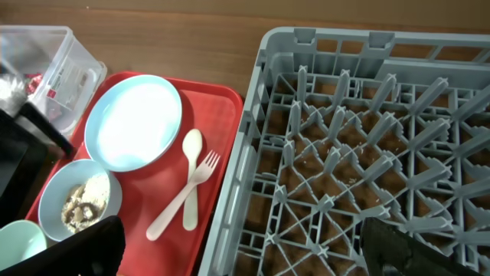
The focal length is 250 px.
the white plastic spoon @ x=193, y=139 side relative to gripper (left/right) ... Left
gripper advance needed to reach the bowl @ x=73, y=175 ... 0.260 m
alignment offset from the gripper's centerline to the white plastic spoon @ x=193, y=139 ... Left 0.082 m, down 0.099 m
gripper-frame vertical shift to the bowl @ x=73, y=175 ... Down 0.147 m
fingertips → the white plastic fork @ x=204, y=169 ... 0.289 m
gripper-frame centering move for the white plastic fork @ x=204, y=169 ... Left 0.059 m, down 0.130 m
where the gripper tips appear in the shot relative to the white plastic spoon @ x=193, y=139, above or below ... Below
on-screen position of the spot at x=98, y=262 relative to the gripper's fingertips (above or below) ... Below
